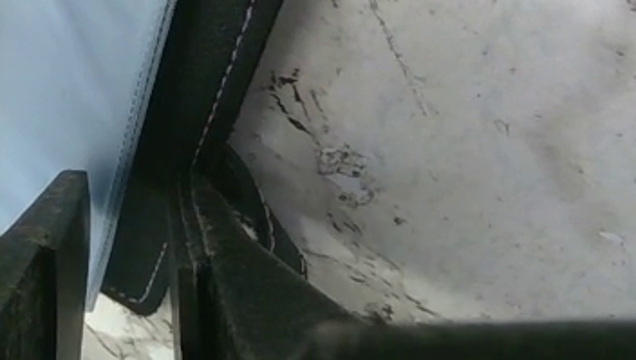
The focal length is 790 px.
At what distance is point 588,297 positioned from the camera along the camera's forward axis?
0.478 ft

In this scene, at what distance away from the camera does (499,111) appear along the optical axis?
0.129 meters

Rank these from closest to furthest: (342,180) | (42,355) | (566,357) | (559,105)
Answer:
(566,357) → (42,355) → (559,105) → (342,180)

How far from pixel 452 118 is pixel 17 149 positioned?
8.6 cm

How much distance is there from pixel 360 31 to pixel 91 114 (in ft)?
0.170

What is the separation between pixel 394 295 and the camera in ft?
0.525

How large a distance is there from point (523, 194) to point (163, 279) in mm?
77

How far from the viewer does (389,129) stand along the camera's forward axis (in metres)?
0.138

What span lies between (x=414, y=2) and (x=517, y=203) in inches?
1.52

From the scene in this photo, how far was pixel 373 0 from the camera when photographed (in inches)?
4.89

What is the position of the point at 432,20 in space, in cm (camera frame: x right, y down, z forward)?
(1.7, -2.5, 12.4)

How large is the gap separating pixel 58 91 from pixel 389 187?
0.063m

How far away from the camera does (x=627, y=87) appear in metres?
0.121

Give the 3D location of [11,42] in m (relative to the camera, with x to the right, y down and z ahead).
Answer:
(-0.057, -0.025, 0.138)

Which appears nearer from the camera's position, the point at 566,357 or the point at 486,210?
the point at 566,357

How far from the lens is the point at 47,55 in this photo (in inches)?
5.39

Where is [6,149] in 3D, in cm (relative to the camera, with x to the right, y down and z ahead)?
(-6.5, -0.6, 15.6)

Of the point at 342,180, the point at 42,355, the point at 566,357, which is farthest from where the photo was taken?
the point at 342,180

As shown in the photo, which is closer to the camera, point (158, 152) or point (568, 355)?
point (568, 355)

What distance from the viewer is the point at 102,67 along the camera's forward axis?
0.134m

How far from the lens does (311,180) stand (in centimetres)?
15.0

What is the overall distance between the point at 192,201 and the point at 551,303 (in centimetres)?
6.7
